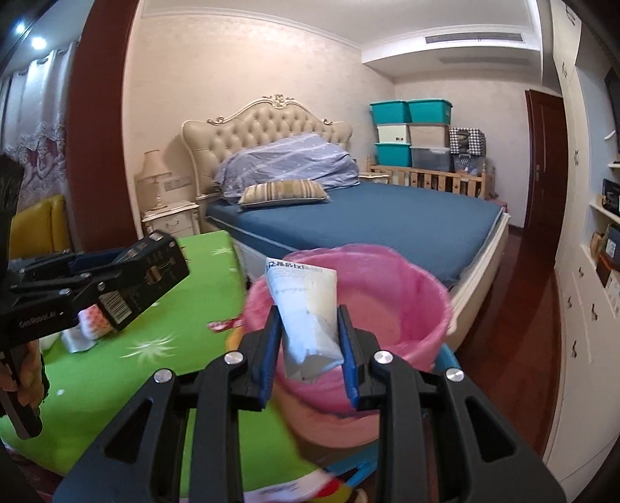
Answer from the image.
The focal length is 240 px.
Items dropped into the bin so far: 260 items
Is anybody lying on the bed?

No, nobody is lying on the bed.

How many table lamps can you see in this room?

There is one table lamp.

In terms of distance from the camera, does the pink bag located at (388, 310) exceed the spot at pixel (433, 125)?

No.

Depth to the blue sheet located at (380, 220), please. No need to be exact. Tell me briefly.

Roughly 1.1 m from the viewpoint.

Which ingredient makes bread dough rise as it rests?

Yeast

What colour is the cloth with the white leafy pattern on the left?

Bright green

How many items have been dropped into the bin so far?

So far, 260 items have been dropped into the bin.

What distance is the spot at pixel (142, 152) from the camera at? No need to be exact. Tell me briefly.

Looks like 1.5 m.

